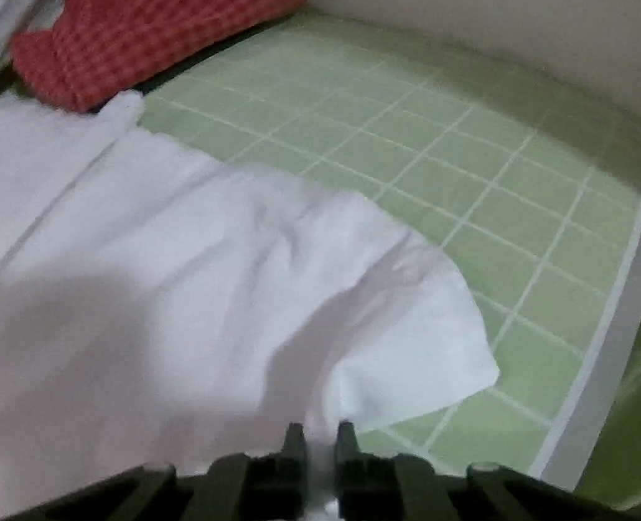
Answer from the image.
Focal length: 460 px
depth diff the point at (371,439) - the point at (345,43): -25 centimetres
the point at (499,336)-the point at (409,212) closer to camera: The point at (499,336)
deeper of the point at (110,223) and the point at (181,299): The point at (110,223)
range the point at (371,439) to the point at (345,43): 36 centimetres
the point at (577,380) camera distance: 16 centimetres
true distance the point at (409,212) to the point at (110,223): 16 centimetres
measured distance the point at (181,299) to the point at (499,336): 14 centimetres
